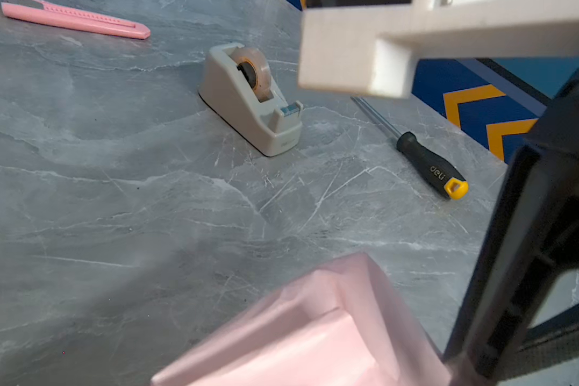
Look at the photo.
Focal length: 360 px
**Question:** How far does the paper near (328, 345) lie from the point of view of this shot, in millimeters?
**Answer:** Close to 110 millimeters.

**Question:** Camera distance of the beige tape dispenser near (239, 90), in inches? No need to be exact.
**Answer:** The beige tape dispenser near (239, 90) sits about 14 inches away.

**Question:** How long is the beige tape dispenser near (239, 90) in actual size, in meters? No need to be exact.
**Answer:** Roughly 0.12 meters.

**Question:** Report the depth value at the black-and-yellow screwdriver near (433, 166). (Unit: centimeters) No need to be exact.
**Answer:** The camera is 42 centimeters from the black-and-yellow screwdriver near (433, 166).

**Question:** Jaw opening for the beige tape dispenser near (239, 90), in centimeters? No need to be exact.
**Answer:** Somewhere near 6 centimeters.

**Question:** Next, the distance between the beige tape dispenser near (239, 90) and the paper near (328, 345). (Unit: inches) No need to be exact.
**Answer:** Close to 12 inches.

